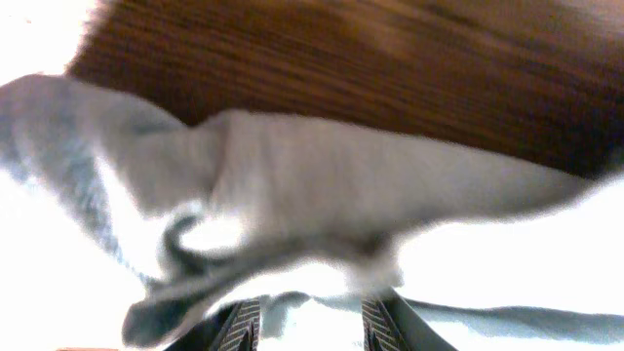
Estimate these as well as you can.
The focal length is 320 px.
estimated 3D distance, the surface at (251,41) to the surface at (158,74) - 0.8 inches
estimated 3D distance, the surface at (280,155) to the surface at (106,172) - 1.4 inches
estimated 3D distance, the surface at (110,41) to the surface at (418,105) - 2.6 inches
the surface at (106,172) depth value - 2.4 inches
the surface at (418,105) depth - 2.9 inches
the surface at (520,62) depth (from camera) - 2.6 inches
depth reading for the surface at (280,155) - 2.7 inches
